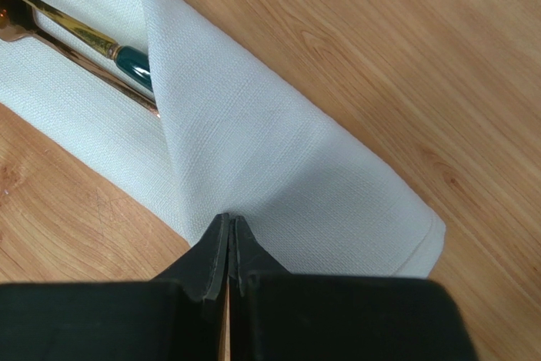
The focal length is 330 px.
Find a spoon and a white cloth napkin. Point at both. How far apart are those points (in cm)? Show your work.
Spoon: at (3, 22), depth ≈ 14.8 cm
White cloth napkin: at (245, 153), depth ≈ 13.7 cm
Gap in the image plane ≈ 12.4 cm
Depth gap = 14.8 - 13.7 = 1.1 cm
Distance = √(gap in the image plane² + depth gap²) = √(12.4² + 1.1²) = 12.4 cm
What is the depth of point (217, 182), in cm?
13.8
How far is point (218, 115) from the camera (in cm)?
13.6
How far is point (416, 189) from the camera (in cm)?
14.9
